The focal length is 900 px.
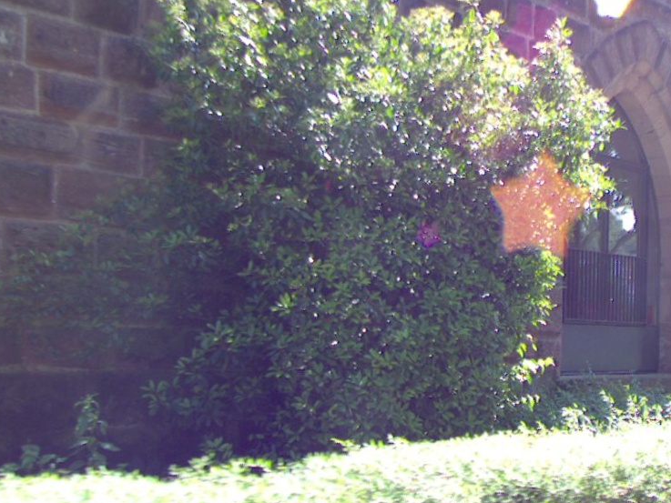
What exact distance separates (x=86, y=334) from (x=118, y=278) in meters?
0.60

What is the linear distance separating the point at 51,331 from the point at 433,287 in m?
3.20

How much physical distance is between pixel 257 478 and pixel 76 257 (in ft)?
7.52

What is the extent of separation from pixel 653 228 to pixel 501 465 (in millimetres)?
8361

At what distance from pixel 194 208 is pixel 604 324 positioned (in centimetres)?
855

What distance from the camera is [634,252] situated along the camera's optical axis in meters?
15.6

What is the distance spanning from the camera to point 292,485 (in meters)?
7.03

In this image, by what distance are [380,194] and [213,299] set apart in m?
2.29

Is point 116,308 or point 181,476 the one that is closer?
point 116,308

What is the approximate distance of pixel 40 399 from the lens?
24.2 feet

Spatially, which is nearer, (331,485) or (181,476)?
(331,485)

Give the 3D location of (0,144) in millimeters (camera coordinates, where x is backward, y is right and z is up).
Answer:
(-7438, -2687, 812)

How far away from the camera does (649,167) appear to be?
14.6 m

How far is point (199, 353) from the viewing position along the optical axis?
6900 mm

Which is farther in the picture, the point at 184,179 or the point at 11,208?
the point at 184,179

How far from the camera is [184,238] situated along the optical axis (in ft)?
27.5

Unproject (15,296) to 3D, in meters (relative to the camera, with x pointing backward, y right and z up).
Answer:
(-7.15, -2.51, -0.34)

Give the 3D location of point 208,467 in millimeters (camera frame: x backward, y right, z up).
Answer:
(-7167, -1020, -1672)

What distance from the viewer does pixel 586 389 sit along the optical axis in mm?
11064

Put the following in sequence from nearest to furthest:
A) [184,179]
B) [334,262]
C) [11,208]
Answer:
[334,262] → [11,208] → [184,179]

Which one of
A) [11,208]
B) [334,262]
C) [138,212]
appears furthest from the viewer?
[138,212]

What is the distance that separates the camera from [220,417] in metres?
7.18

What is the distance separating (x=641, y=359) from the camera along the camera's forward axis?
14333 mm
